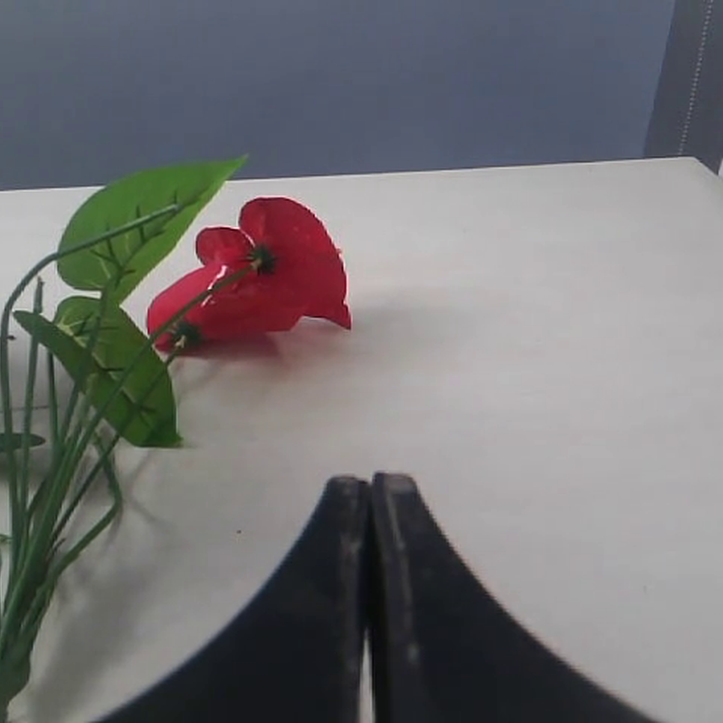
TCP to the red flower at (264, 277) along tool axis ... 0.298m
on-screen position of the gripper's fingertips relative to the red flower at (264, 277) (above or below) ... below
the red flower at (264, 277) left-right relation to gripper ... left
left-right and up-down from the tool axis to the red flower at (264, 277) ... 0.058m to the left / 0.045m down
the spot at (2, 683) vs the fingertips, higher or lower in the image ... lower
